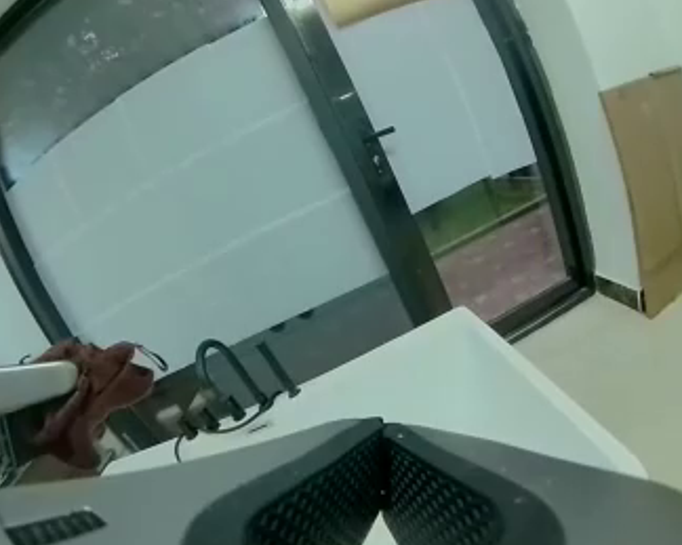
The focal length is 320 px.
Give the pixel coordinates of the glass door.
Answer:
(396, 87)

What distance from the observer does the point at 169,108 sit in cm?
112.3

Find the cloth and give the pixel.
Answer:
(93, 379)

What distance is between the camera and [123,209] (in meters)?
1.226

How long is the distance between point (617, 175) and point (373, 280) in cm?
107.1

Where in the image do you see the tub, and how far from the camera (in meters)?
[438, 365], 0.855 meters

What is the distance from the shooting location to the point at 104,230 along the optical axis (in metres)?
1.247

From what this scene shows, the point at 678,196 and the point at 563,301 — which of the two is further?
the point at 563,301

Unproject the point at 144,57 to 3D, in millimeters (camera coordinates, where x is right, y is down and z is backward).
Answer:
(-820, -849, -1058)

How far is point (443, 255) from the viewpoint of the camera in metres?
1.290

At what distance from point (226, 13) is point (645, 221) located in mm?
1836

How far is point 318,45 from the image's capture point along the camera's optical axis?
102.7 centimetres

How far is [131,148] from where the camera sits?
116.0 cm

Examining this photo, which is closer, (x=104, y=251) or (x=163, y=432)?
(x=104, y=251)

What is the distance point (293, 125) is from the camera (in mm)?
1155

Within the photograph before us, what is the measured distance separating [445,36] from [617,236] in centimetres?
109.5

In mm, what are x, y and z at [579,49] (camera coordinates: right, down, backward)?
(810, -795, -780)

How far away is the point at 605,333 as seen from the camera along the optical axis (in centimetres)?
108.0

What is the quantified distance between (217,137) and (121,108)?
460mm

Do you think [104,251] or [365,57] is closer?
[365,57]
